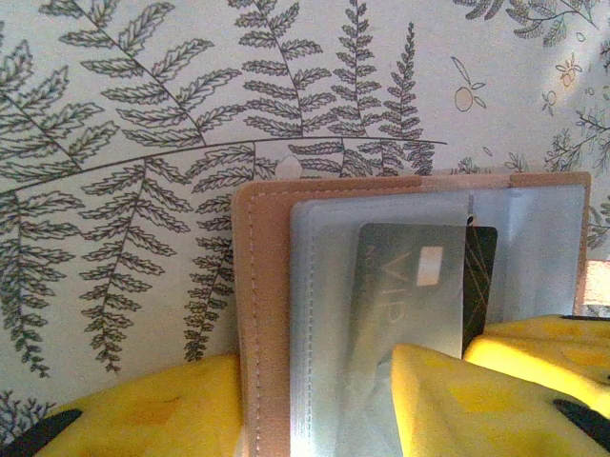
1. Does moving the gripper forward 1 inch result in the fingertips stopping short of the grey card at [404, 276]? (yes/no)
No
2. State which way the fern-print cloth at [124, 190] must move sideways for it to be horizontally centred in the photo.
Right
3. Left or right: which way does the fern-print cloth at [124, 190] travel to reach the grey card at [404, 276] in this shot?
Right
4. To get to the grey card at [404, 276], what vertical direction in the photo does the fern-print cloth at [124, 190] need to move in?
Down
